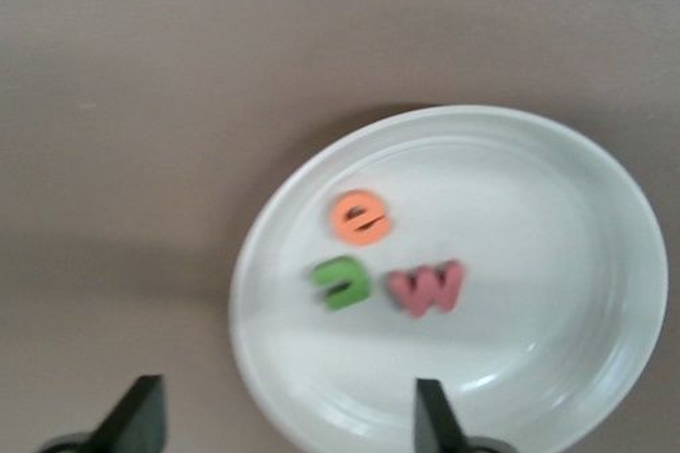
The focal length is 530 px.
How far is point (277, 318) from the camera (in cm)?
25.9
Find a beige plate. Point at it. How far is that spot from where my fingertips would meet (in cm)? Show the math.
Where the fingertips would meet: pixel (293, 399), depth ≈ 16.4 cm
Beige plate: pixel (569, 410), depth ≈ 26.8 cm
Ahead = object depth - fingertip depth = 26.8 - 16.4 = 10.4 cm
Right of the fingertips ≈ 13.5 cm
Down from the fingertips ≈ 4.4 cm
Total distance = sqrt(ahead^2 + right^2 + down^2) = sqrt(10.4^2 + 13.5^2 + 4.4^2) = 17.6 cm
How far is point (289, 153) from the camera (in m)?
0.242
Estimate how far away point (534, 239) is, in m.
0.249
